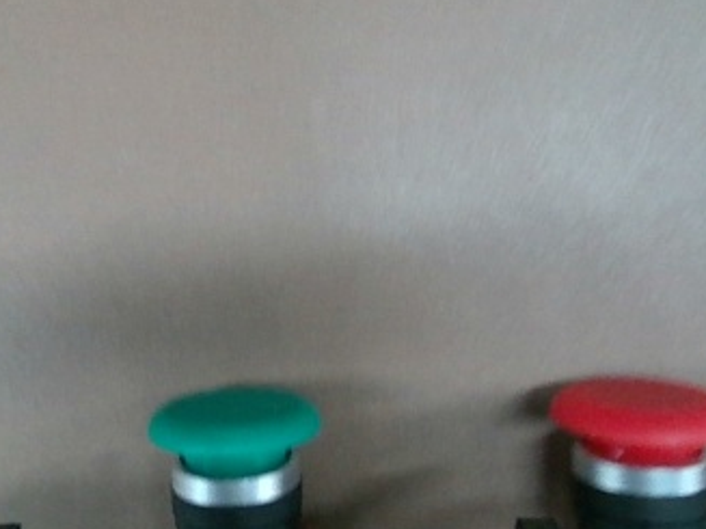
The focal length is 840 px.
Query: If someone named the wrong side of the red-capped button located at column 637, row 422 for the green-capped button located at column 229, row 432 from the camera's view, which side would the error say: right or left?
Result: right
Query: If one arm comes in from the left edge of the photo and another from the right, which arm is farther from the green-capped button located at column 229, row 432, right or left?
Result: right
